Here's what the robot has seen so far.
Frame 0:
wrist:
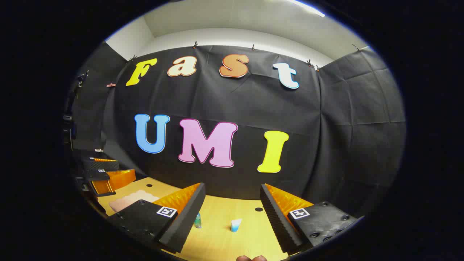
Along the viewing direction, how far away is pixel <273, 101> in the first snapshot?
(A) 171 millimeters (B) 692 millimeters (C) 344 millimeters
(B) 692 millimeters
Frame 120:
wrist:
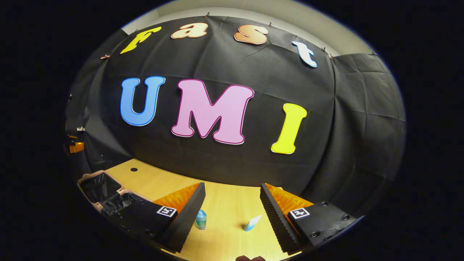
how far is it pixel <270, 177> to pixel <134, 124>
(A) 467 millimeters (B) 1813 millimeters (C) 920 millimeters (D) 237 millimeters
(C) 920 millimeters
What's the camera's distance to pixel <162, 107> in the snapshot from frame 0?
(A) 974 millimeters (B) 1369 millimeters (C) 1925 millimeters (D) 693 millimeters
(D) 693 millimeters
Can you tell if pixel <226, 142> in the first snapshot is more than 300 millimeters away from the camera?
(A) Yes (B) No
(A) Yes
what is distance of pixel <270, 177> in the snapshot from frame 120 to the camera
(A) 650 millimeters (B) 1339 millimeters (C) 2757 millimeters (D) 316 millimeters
(A) 650 millimeters
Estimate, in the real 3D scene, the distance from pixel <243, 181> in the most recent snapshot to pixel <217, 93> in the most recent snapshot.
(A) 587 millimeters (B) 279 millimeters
(A) 587 millimeters
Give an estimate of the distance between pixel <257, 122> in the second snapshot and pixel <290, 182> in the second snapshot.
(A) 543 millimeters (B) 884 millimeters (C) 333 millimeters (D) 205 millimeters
(A) 543 millimeters
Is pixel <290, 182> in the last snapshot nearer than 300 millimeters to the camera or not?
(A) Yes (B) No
(B) No
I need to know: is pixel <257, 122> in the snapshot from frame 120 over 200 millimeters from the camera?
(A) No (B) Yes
(B) Yes
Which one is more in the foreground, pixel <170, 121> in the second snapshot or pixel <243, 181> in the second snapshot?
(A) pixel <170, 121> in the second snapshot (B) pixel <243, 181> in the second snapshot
(A) pixel <170, 121> in the second snapshot
